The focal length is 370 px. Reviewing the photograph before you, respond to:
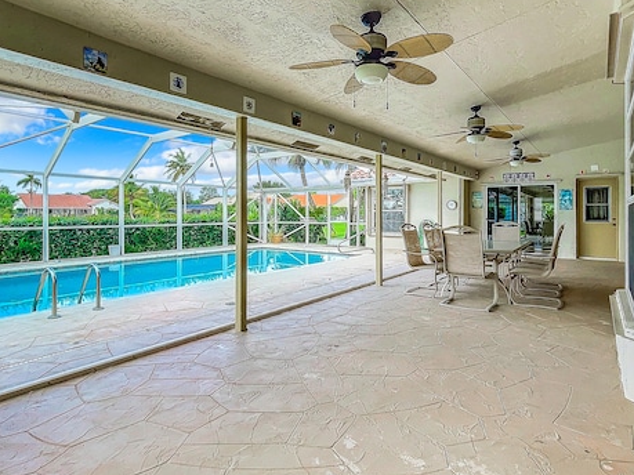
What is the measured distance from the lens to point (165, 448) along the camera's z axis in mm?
2054

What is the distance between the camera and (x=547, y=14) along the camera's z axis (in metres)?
2.68

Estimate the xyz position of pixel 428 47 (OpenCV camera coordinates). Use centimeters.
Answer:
(75, -127, 236)

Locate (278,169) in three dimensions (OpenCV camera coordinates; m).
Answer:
(-1.47, -2.70, 14.20)

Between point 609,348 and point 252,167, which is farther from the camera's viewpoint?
point 252,167

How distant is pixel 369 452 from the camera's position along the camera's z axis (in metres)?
1.96

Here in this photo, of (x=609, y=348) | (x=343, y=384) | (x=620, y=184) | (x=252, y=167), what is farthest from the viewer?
(x=252, y=167)

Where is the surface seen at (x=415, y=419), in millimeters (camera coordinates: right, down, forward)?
(587, 1067, 2254)

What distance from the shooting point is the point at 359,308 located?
16.0 feet

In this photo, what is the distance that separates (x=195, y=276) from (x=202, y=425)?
22.5ft

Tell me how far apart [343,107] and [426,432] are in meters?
3.89

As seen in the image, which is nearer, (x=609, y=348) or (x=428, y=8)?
(x=428, y=8)

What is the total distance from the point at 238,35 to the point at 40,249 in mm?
9417

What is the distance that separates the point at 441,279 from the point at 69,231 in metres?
9.51

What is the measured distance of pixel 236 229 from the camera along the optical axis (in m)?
4.14

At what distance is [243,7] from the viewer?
7.90 ft

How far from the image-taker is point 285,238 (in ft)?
48.8

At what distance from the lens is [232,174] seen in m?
12.6

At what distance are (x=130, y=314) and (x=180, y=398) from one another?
2.55 m

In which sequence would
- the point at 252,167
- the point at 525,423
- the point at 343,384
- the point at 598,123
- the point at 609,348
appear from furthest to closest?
the point at 252,167 > the point at 598,123 > the point at 609,348 > the point at 343,384 > the point at 525,423

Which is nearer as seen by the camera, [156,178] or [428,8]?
[428,8]

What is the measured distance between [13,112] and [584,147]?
40.7ft

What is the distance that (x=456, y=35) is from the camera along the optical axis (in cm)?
294
